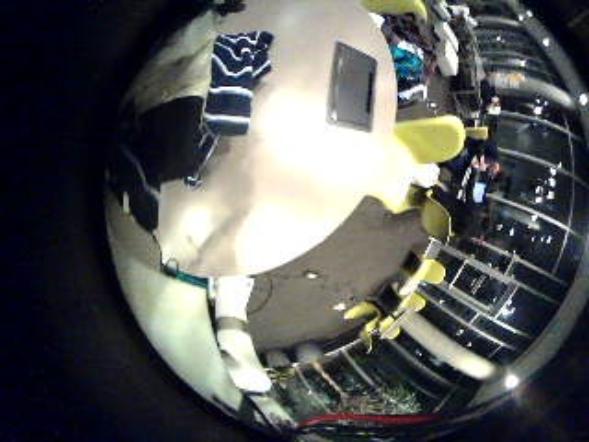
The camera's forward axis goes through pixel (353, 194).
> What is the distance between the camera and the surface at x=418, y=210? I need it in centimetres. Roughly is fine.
221
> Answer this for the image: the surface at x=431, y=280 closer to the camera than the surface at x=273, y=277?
no
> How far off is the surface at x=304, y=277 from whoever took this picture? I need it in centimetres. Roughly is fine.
127
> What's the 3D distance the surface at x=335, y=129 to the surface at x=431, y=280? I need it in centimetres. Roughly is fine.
308
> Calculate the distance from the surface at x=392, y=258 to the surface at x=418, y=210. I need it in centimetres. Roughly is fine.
93
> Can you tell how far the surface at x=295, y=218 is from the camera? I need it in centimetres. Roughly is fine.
30
